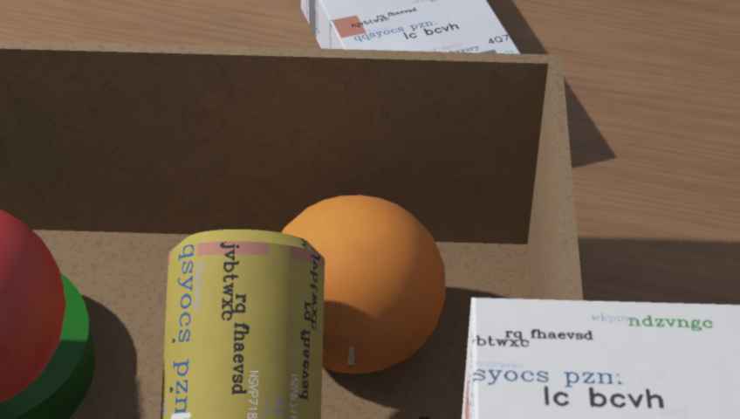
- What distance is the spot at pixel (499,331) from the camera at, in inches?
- 12.9 inches.
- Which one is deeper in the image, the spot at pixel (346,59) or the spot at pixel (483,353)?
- The spot at pixel (346,59).
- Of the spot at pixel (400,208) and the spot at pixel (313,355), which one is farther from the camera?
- The spot at pixel (400,208).
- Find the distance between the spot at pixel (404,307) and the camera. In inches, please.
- 25.6 inches.
